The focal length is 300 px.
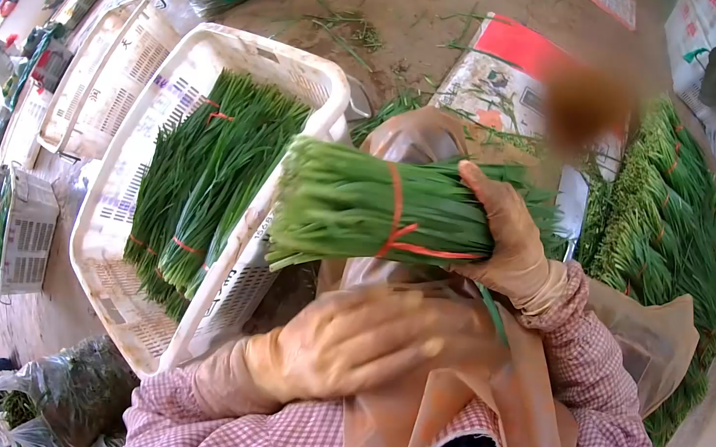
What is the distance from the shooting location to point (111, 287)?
1.824 feet

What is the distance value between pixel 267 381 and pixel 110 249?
2.469 ft

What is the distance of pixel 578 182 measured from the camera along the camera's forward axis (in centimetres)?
64.8

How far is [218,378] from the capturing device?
22.8cm

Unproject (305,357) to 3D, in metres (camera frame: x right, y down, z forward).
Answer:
(-0.040, 0.101, 0.208)

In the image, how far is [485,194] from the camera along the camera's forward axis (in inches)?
9.83

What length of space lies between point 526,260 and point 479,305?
8.9 cm

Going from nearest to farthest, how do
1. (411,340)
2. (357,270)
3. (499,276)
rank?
(411,340) < (499,276) < (357,270)

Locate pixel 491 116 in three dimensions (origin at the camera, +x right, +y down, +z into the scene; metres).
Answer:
(0.357, -0.290, 0.716)

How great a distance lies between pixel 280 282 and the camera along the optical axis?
764 mm

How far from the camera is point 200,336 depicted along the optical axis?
19.55 inches

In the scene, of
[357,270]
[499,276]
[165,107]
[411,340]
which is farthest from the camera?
[165,107]

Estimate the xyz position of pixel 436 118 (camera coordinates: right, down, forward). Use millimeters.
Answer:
(91, -123, 327)

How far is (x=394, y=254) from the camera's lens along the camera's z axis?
0.832 ft

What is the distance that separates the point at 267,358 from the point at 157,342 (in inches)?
19.13

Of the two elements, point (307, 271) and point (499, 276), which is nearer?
point (499, 276)

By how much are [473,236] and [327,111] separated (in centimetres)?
27.6

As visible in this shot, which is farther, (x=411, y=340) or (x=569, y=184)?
(x=569, y=184)

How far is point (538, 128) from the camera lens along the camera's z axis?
0.701 metres

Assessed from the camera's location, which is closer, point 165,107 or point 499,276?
point 499,276

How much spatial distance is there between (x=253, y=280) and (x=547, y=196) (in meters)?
0.567

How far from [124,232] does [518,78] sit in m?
1.217

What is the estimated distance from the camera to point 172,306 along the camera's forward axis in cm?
60.7
